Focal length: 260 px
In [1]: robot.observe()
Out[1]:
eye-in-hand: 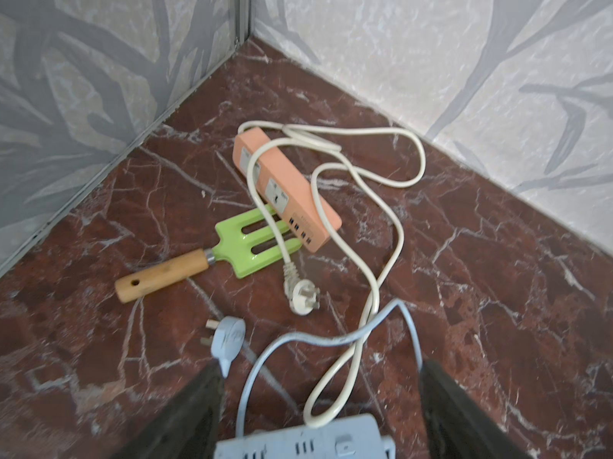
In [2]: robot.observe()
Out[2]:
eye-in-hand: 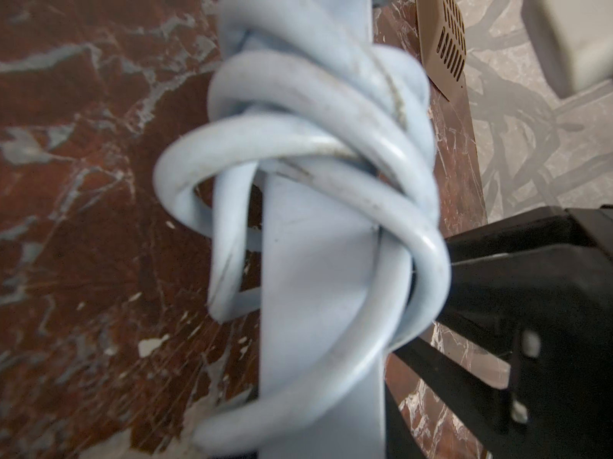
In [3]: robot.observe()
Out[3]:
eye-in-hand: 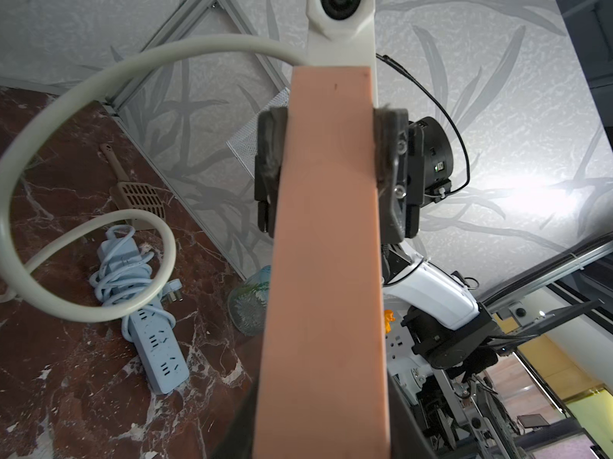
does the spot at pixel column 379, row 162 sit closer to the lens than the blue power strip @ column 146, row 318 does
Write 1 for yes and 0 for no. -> 1
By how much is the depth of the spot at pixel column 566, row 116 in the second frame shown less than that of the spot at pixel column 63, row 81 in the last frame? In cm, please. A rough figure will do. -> 21 cm.
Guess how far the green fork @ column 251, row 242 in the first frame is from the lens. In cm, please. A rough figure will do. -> Around 31 cm.
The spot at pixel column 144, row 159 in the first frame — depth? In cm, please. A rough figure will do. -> Around 32 cm.
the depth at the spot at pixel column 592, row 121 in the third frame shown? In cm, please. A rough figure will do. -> Around 57 cm.
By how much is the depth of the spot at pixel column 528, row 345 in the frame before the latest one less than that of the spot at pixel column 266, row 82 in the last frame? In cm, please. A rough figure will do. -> 58 cm.
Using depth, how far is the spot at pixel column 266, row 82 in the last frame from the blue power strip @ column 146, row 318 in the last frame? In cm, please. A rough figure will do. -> Around 55 cm.
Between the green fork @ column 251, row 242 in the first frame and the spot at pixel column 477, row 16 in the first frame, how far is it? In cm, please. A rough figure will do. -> Around 41 cm.
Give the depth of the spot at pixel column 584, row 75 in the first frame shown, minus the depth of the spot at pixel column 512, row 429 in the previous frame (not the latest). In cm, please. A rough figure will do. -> 25 cm.
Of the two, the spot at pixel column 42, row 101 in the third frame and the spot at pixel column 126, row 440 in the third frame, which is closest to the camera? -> The spot at pixel column 126, row 440 in the third frame.
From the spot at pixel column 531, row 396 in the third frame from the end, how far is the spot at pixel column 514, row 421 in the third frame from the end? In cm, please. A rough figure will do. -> Around 4 cm.
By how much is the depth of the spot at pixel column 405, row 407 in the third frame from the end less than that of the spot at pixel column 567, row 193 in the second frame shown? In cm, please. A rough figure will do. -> 10 cm.
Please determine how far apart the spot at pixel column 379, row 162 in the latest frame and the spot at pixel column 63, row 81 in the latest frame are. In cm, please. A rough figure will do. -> Around 78 cm.
